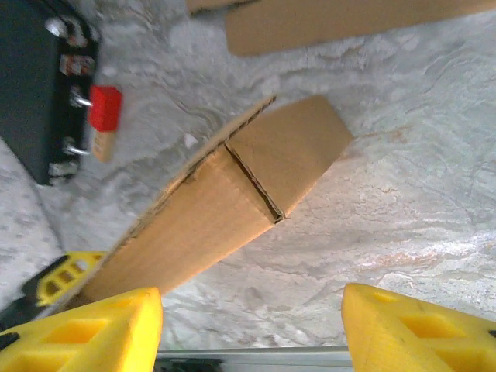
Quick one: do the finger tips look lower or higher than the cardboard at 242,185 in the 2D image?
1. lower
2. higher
1
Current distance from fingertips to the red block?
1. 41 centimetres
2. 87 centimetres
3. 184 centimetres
1
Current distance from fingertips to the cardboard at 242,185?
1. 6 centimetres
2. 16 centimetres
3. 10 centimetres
1
